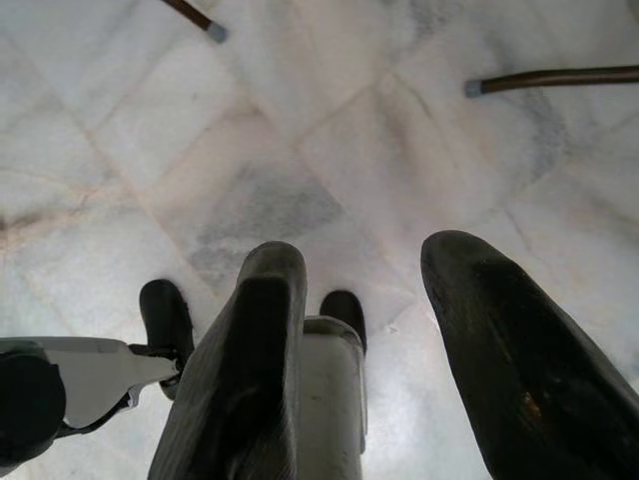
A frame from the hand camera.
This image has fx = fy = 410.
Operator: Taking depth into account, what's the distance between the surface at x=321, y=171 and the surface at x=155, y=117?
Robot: Approximately 29.5 centimetres
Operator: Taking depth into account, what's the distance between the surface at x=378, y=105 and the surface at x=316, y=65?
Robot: Approximately 12.2 centimetres
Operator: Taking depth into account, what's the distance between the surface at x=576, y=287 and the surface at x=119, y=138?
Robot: Approximately 76.9 centimetres
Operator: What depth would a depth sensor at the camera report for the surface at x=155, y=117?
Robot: Approximately 66.8 centimetres
